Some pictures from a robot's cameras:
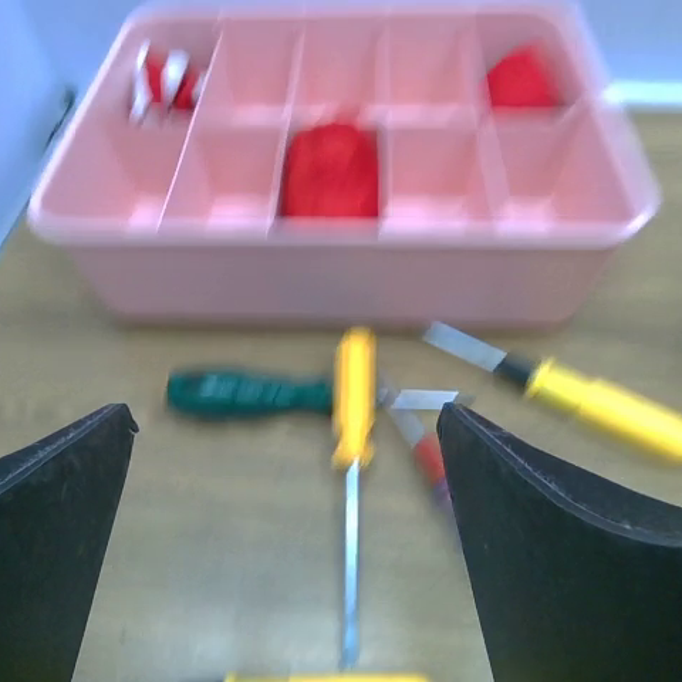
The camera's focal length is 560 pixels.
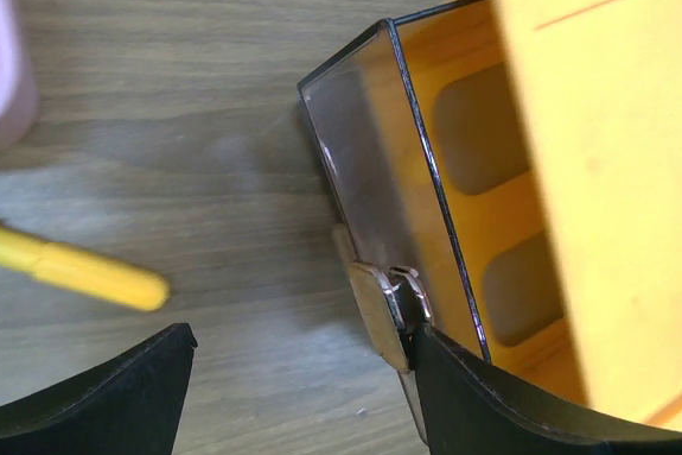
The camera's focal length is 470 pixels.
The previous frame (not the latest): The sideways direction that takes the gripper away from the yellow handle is left.
